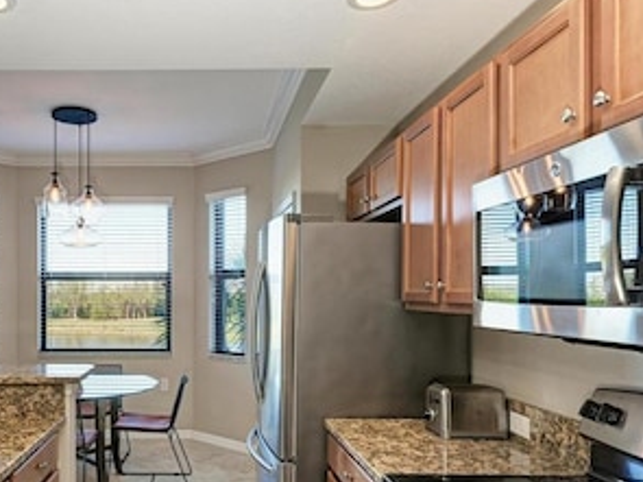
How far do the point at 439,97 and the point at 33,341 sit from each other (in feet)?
13.7

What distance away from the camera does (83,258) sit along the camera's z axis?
505 cm

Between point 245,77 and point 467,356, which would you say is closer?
point 467,356

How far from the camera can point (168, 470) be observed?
13.6 feet

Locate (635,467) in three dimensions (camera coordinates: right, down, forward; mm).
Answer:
(801, 616, 1641)

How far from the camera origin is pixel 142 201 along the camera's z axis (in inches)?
202

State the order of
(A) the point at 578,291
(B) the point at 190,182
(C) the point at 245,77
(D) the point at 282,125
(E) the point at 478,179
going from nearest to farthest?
(A) the point at 578,291 → (E) the point at 478,179 → (C) the point at 245,77 → (D) the point at 282,125 → (B) the point at 190,182

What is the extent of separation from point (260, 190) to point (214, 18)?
286cm

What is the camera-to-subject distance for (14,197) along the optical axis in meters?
4.89

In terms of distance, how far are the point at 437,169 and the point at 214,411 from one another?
3547 mm

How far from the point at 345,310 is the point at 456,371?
1.89 feet

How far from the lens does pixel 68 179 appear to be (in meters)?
5.05

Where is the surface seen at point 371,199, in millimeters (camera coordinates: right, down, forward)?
(218, -200, 3018)

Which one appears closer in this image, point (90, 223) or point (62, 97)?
point (62, 97)

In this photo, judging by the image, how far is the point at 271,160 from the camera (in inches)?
189

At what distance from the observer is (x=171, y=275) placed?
17.0 feet

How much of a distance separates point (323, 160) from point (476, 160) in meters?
1.53

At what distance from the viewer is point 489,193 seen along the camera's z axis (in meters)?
1.80

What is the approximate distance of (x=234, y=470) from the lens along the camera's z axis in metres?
4.25

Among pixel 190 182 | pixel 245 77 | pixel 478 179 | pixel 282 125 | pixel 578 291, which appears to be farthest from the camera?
pixel 190 182

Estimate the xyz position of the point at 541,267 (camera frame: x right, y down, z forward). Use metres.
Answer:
(0.53, 0.08, 1.55)

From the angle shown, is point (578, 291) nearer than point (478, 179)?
Yes

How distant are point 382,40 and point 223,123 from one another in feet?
7.48
